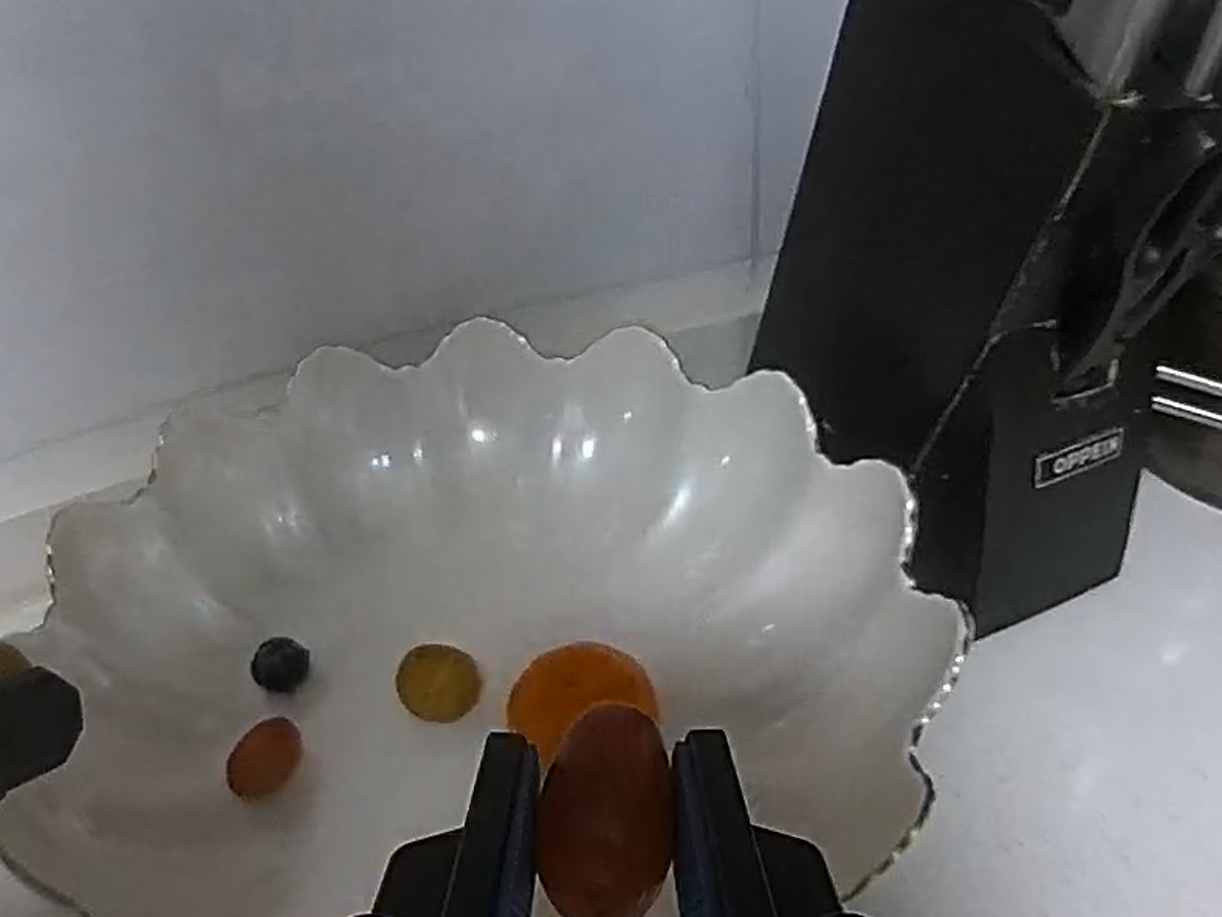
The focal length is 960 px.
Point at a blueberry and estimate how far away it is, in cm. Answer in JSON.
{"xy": [281, 663], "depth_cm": 30.7}
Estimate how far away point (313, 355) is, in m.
0.359
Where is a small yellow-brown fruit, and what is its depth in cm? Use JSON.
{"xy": [435, 679], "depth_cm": 29.1}
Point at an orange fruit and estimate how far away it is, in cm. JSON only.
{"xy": [575, 676], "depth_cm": 26.9}
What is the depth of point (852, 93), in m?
0.280
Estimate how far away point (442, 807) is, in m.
0.277
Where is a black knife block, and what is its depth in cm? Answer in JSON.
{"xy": [993, 257], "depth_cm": 24.3}
